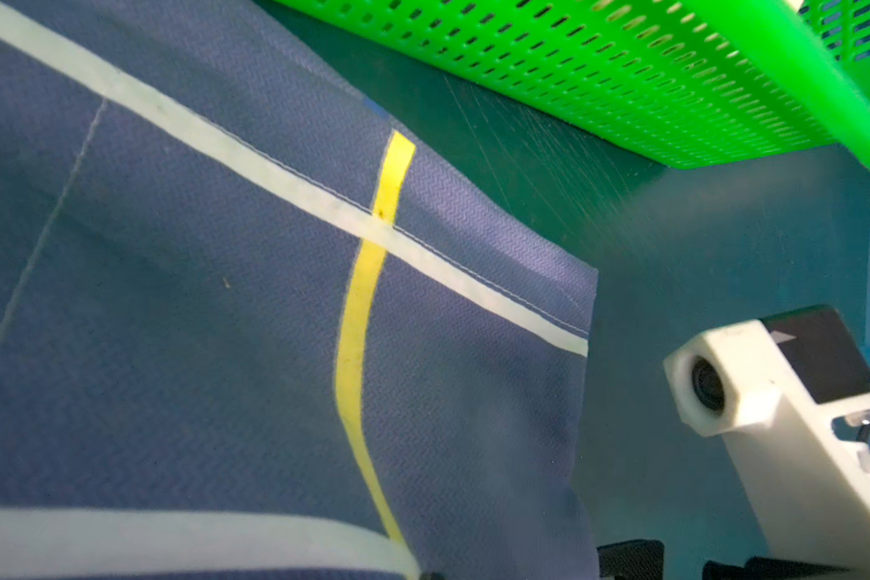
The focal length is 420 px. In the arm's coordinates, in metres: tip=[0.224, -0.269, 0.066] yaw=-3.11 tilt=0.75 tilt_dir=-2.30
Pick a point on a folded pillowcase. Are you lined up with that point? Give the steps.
Folded pillowcase: pixel (219, 326)
Spot straight below the gripper: (342, 495)
Gap right in the picture ≈ -0.037 m
Gap up in the picture ≈ 0.051 m
Picture right, in the arm's axes = (cos(yaw), sin(yaw)) = (cos(-3.11), sin(-3.11)) = (-1.000, -0.032)
Picture up, in the arm's axes = (-sin(yaw), cos(yaw)) = (0.032, -1.000)
Move = gap right × picture right + gap up × picture up = -0.037 × (-1.000, -0.032) + 0.051 × (0.032, -1.000) = (0.039, -0.050) m
Goal = tip + move = (0.224, -0.269) + (0.039, -0.050) = (0.263, -0.319) m
Length of the move = √(0.039² + (-0.050)²) = 0.063 m
Lined up (within 0.02 m)? 0.063 ≥ 0.02, so no
